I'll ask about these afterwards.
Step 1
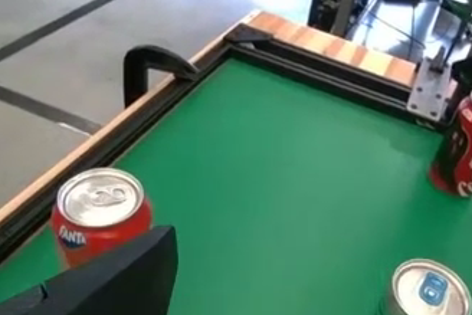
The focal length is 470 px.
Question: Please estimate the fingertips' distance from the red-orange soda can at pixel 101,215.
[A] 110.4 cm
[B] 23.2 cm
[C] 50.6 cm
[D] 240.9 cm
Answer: B

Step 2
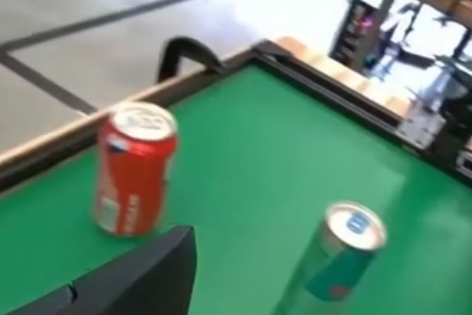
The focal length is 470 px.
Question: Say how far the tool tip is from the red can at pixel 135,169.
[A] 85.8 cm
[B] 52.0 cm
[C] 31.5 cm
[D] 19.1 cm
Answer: C

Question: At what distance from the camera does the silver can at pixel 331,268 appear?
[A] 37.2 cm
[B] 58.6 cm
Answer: A

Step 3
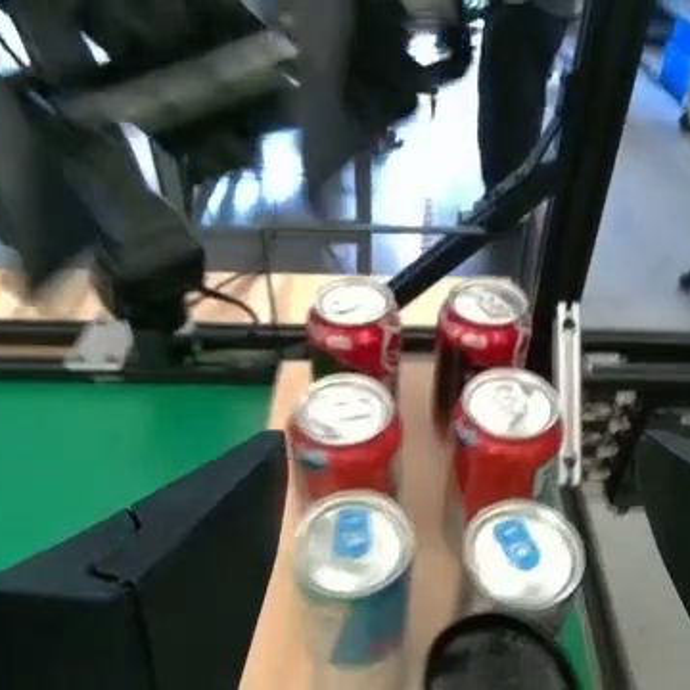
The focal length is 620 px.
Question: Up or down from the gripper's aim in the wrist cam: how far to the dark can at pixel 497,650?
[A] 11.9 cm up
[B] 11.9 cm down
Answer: B

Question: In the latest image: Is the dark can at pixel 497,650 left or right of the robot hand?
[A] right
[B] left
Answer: A

